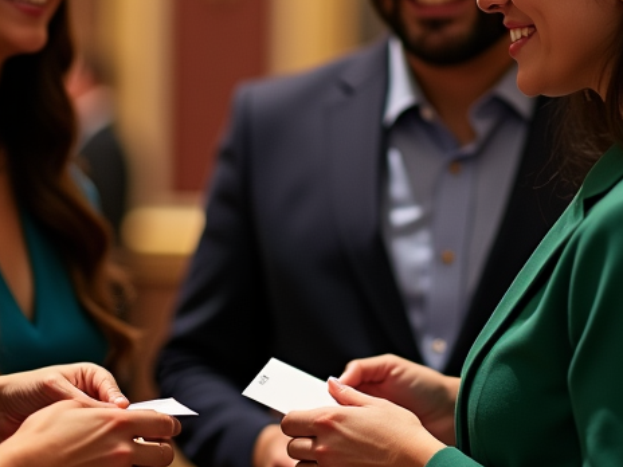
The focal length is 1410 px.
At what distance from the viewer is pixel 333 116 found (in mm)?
2397

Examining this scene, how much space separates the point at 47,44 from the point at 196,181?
13.7 ft

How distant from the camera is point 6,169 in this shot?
229 cm

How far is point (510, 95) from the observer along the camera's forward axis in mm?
2302

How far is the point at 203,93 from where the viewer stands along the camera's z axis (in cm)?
657

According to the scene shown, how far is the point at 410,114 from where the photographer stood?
2.37m

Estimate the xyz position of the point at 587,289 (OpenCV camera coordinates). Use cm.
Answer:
(25, 5, 131)

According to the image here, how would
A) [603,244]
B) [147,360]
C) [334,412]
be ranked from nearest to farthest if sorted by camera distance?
[603,244]
[334,412]
[147,360]

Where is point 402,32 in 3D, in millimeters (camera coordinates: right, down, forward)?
(151, -335, 2364)

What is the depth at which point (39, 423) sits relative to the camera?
1442 millimetres

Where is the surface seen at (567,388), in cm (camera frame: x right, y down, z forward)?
(24, 15, 137)

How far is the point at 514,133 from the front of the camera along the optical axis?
231 cm

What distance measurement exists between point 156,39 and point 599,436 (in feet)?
17.8

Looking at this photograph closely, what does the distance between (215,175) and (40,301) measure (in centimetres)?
44

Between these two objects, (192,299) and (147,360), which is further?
(147,360)

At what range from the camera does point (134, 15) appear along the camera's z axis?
648cm

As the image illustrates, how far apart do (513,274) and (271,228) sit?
1.38 ft

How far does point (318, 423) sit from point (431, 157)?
2.80 ft

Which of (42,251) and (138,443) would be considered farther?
(42,251)

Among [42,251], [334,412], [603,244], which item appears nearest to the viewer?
[603,244]

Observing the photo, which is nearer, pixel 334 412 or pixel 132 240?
pixel 334 412

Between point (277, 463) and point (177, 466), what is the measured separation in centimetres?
459

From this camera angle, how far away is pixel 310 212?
89.9 inches
